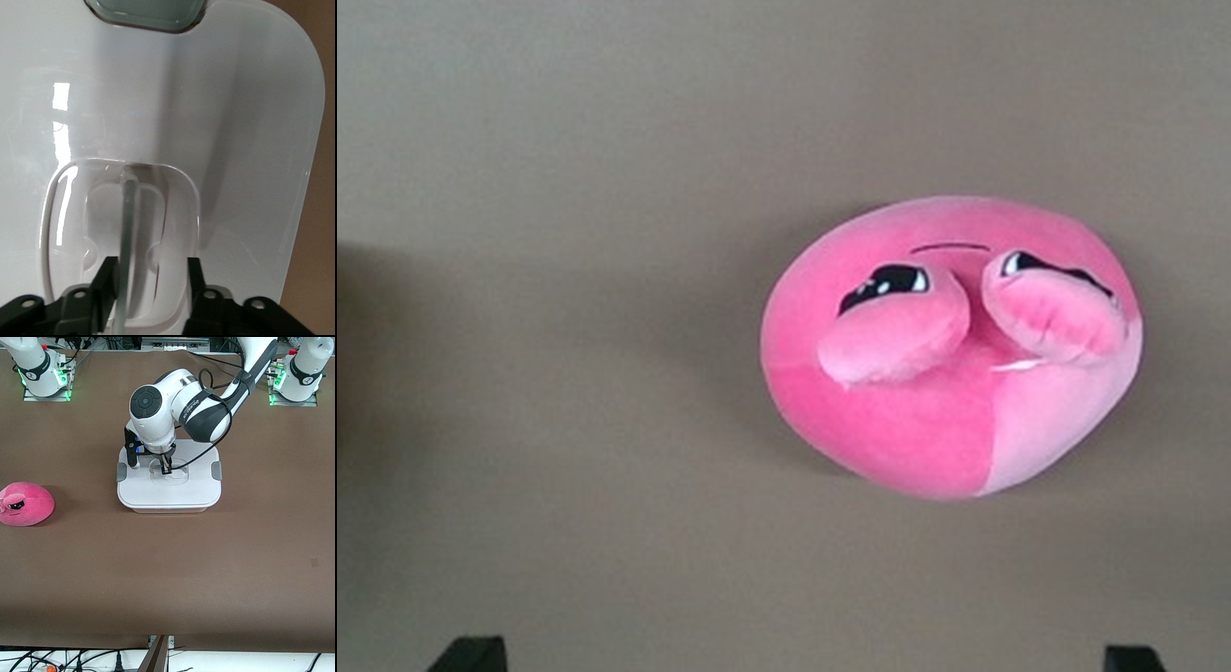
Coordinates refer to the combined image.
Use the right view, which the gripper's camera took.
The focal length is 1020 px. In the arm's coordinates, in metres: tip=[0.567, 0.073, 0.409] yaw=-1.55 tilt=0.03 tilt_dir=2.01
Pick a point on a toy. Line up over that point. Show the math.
Toy: at (952, 359)
Spot straight below the gripper: (866, 386)
Gap right in the picture: about 0.034 m
Gap up in the picture: about 0.002 m
Picture right, in the arm's axes = (cos(yaw), sin(yaw)) = (cos(-1.55), sin(-1.55)) = (0.021, -1.000)
Picture up, in the arm's axes = (-sin(yaw), cos(yaw)) = (1.000, 0.021)
Move = gap right * picture right + gap up * picture up = 0.034 * (0.021, -1.000) + 0.002 * (1.000, 0.021) = (0.003, -0.034) m
Goal = tip + move = (0.567, 0.073) + (0.003, -0.034) = (0.570, 0.039) m
Distance to move = sqrt(0.003^2 + (-0.034)^2) = 0.034 m
Lined up already (within 0.02 m)? 0.034 >= 0.02, so no
